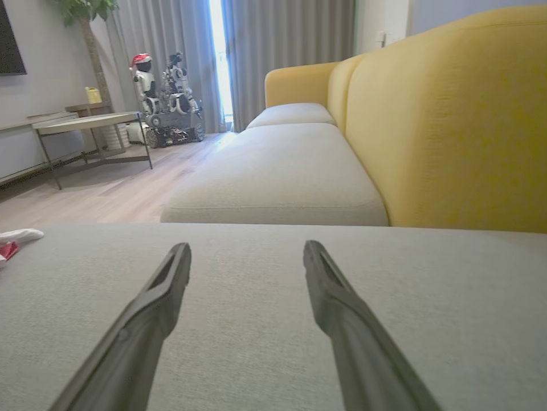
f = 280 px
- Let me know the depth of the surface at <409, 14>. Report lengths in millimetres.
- 1608 mm
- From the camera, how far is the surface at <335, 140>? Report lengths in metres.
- 1.168 m
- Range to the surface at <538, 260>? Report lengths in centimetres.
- 36.5 cm
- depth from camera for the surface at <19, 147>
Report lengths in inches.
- 78.2 in
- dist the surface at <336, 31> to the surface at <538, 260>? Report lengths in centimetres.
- 371.5 cm
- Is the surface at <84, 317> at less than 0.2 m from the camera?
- no
